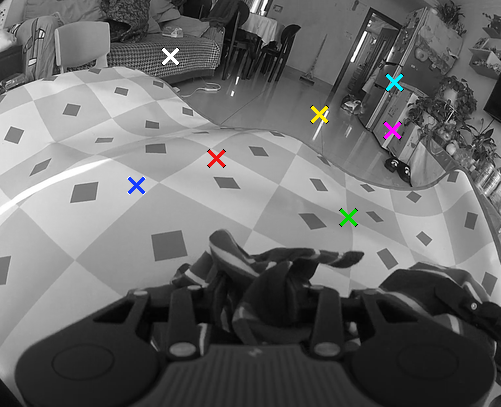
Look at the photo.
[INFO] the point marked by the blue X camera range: 367 mm
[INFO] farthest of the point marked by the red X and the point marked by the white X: The point marked by the white X
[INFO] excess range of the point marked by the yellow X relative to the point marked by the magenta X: 317 mm
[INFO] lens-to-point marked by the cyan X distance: 2192 mm
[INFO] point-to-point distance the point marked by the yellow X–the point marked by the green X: 2159 mm
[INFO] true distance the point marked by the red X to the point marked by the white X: 1212 mm
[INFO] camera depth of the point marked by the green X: 524 mm
